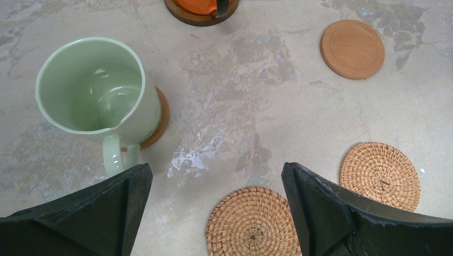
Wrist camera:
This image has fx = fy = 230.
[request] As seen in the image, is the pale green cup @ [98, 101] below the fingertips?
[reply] No.
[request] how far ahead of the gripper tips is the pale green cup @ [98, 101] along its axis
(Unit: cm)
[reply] Close to 11.9 centimeters.
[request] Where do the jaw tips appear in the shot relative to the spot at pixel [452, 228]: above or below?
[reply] The jaw tips appear above the spot at pixel [452, 228] in the shot.
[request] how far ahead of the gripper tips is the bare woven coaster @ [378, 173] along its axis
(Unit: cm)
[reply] Close to 6.6 centimeters.
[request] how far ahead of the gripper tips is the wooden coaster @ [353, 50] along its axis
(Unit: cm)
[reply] Close to 21.0 centimeters.
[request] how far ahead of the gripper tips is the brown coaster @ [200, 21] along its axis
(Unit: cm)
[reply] Close to 23.2 centimeters.
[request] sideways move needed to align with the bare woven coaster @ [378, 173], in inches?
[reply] I'd say 7.4 inches right.
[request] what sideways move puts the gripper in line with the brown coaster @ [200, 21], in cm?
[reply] About 3.1 centimeters left, I think.
